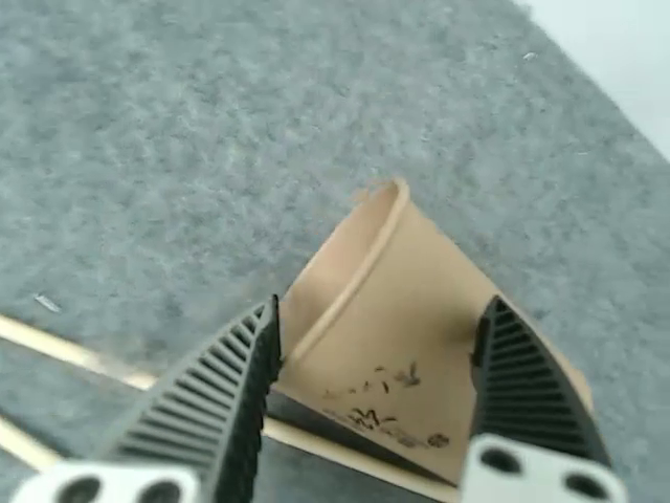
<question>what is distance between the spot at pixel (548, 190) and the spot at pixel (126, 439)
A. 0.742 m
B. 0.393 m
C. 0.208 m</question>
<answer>C</answer>
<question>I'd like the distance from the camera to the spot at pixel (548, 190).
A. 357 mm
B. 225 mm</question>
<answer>B</answer>
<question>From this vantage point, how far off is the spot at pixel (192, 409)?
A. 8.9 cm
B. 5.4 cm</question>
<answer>A</answer>
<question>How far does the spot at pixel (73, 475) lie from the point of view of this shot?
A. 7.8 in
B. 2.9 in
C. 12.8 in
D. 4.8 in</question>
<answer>B</answer>
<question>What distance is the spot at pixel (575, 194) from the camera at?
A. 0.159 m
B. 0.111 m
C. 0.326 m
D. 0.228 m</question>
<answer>D</answer>
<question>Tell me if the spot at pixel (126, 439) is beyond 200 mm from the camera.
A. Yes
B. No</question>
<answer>B</answer>
